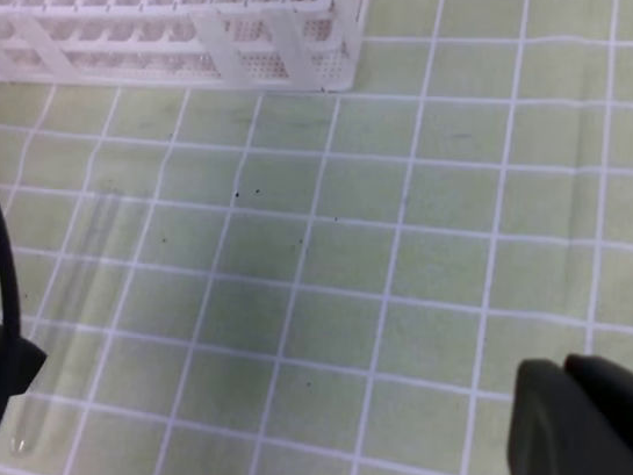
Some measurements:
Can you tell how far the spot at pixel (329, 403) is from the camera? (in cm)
It's roughly 33.6 cm from the lens.
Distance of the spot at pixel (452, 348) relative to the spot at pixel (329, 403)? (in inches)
Roughly 2.5 in in a straight line.
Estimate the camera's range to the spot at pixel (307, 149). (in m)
The camera is 0.397 m from the spot at pixel (307, 149).
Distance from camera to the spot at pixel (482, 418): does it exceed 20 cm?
yep
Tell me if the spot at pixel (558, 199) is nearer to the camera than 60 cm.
yep
